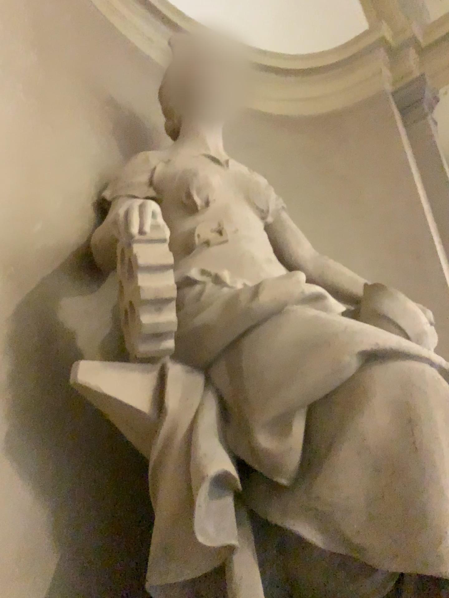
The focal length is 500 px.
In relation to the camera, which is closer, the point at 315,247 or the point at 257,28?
the point at 315,247

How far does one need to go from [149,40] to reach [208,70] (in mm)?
1145

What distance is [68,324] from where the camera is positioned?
210 cm

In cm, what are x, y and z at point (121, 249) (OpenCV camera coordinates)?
(-35, -16, 171)

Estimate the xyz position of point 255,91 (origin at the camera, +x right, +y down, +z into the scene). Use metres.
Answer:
(0.24, -1.70, 4.14)

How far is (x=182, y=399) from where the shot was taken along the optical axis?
164 cm

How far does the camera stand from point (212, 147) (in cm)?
260

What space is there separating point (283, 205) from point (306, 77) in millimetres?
1677

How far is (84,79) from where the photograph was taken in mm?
2750

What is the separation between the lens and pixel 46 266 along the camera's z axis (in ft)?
6.78

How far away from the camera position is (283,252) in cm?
262

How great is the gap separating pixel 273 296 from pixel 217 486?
23.9 inches

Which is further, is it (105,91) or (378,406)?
(105,91)

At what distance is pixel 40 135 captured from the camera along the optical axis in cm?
223

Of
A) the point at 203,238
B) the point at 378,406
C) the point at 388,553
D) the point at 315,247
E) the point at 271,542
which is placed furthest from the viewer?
the point at 315,247

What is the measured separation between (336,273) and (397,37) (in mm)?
2725

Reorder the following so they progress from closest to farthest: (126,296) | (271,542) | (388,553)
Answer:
(388,553)
(271,542)
(126,296)

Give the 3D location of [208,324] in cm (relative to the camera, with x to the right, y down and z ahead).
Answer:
(-6, 9, 168)

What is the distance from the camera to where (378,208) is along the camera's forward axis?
3676mm

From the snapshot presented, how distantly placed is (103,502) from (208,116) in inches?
75.0

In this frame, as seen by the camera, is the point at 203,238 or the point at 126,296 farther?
the point at 203,238

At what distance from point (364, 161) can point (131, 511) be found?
300 cm

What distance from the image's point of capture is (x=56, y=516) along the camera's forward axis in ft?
5.79
